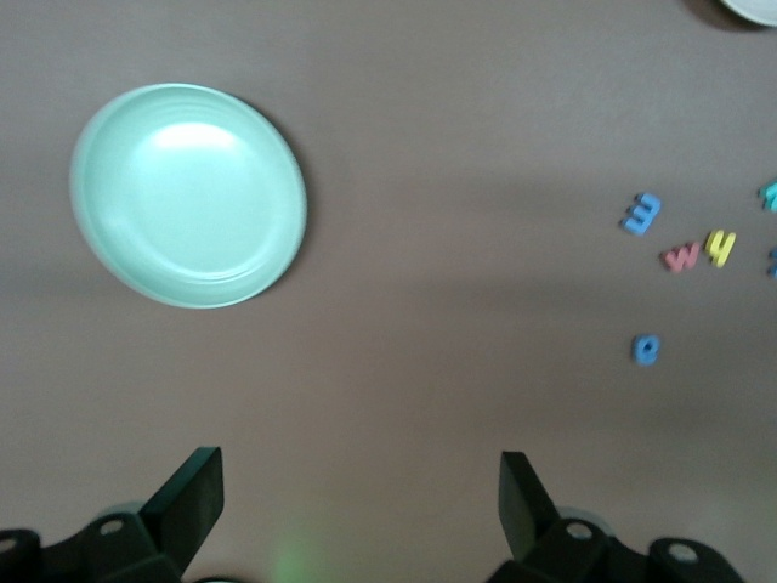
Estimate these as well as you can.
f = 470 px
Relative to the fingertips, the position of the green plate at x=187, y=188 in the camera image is higher.
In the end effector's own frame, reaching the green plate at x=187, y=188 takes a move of 7 inches left, 5 inches up and 11 inches forward.
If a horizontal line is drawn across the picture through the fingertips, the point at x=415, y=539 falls below it.
